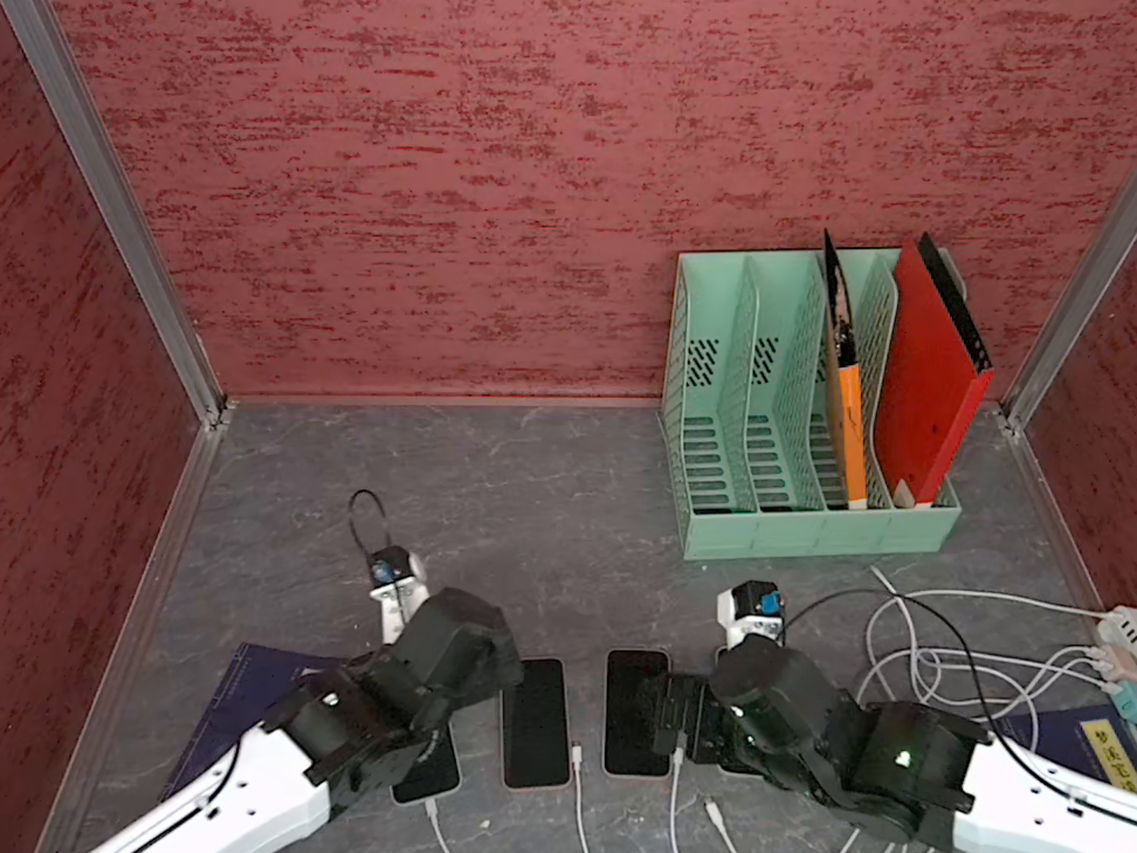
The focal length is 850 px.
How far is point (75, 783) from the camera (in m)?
0.93
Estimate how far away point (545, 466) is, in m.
1.16
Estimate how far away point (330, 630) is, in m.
1.00
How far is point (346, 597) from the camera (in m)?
1.03
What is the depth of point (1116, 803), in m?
0.48
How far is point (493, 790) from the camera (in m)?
0.88
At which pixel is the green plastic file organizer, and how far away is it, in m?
(757, 466), 1.155 m
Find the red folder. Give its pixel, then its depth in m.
(934, 371), 0.930 m
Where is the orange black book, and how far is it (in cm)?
(848, 415), 89.3 cm
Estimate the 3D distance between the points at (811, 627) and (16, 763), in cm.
86.3
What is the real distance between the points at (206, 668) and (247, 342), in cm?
46.8
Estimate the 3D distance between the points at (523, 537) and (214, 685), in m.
0.40
